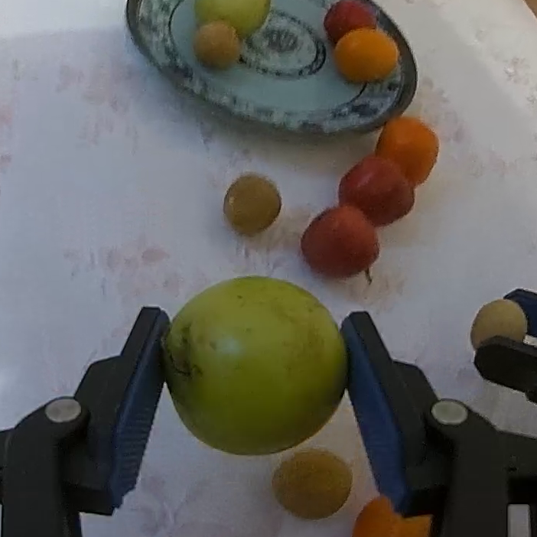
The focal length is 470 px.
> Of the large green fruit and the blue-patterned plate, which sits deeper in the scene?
the blue-patterned plate
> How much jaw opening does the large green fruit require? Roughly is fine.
42 millimetres
